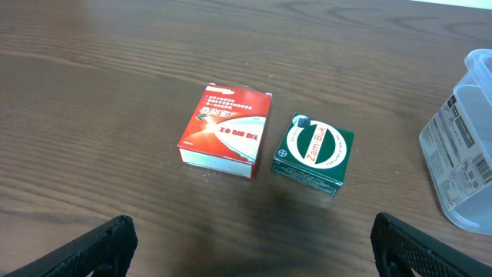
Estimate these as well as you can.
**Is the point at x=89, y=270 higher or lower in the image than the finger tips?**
lower

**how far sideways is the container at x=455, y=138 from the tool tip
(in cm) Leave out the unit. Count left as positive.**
-17.2

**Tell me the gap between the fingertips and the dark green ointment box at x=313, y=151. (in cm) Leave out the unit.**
14.6

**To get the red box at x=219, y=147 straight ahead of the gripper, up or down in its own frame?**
down

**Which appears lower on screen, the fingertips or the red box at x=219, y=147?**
the fingertips

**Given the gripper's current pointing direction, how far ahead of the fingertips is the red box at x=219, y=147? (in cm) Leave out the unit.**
12.5

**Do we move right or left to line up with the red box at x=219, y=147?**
left

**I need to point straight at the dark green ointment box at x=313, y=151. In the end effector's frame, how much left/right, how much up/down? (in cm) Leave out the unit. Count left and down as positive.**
[-6.0, 3.7]

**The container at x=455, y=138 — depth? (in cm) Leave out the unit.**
20.4

